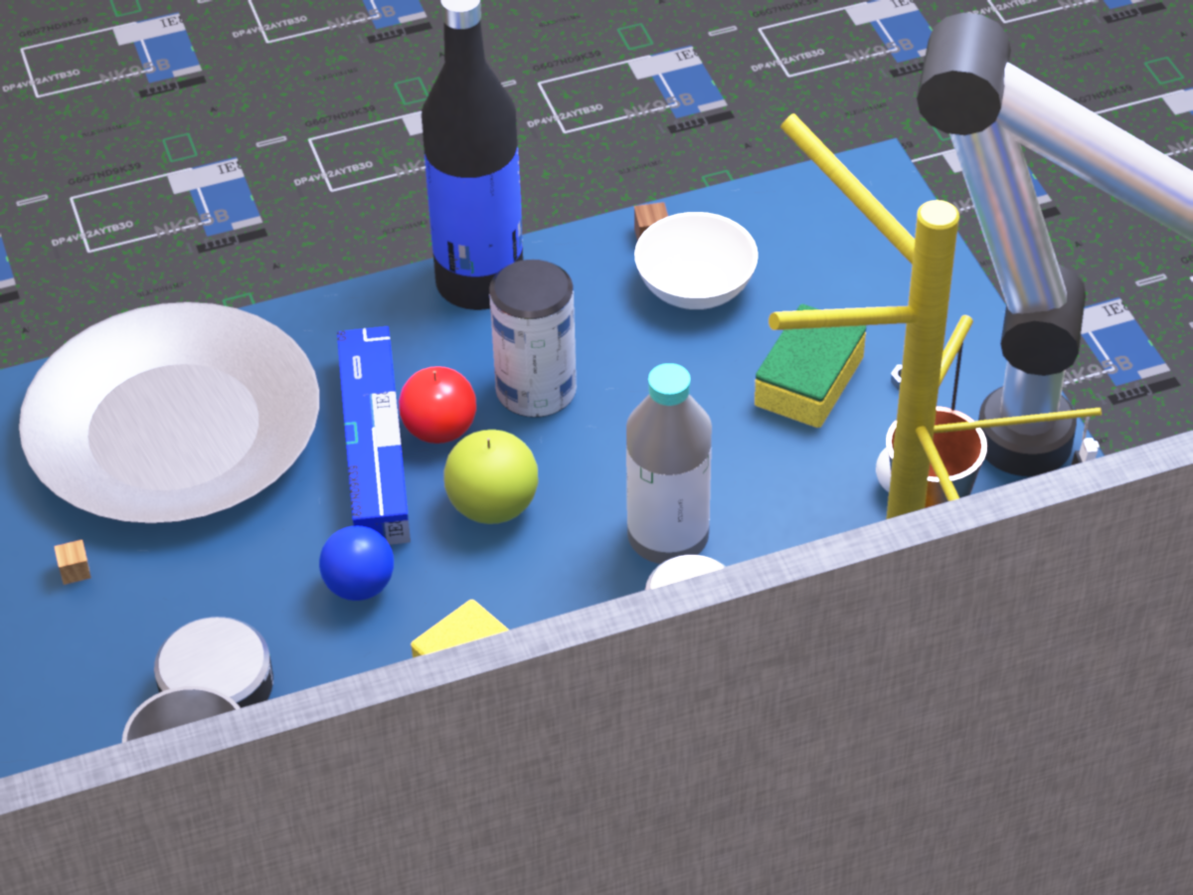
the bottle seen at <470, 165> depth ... 2.1 m.
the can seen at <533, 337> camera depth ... 2.1 m.
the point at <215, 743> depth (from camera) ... 1.2 m.
